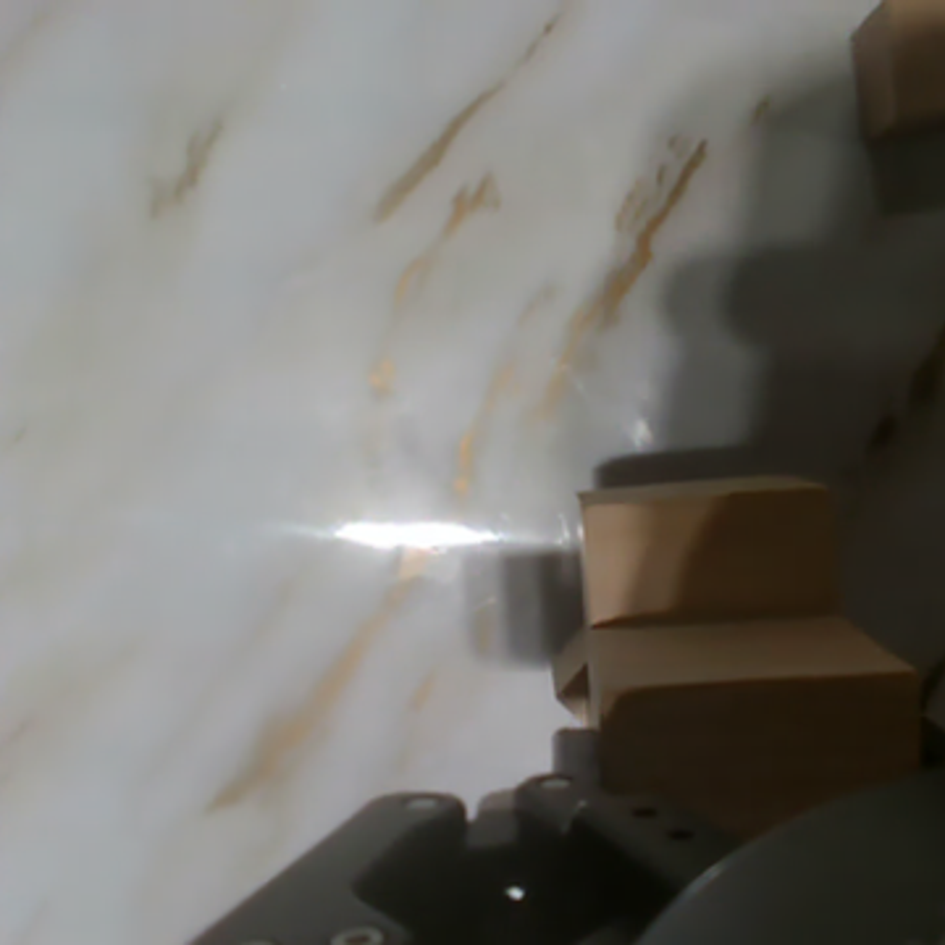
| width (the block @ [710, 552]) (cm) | 2.7 |
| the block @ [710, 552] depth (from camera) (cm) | 23.5 |
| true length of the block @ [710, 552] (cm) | 5.0 |
